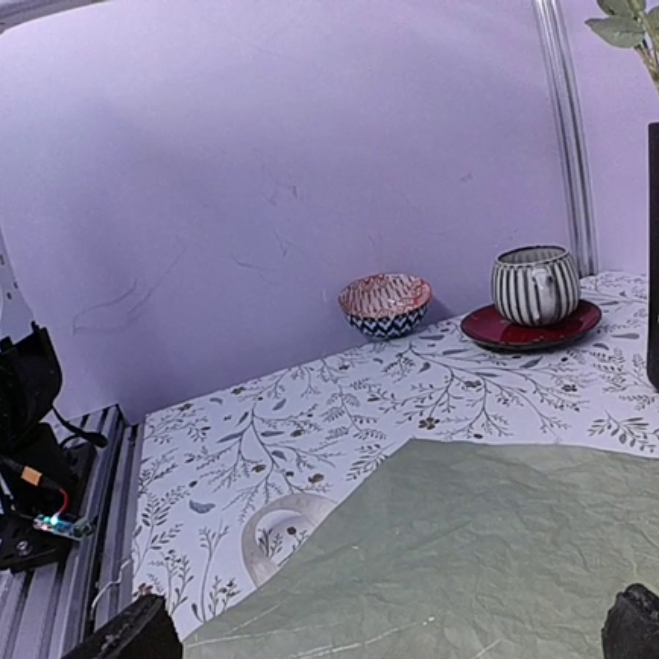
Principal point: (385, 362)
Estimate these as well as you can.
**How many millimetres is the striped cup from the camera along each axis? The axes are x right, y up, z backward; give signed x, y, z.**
(153, 82, -504)

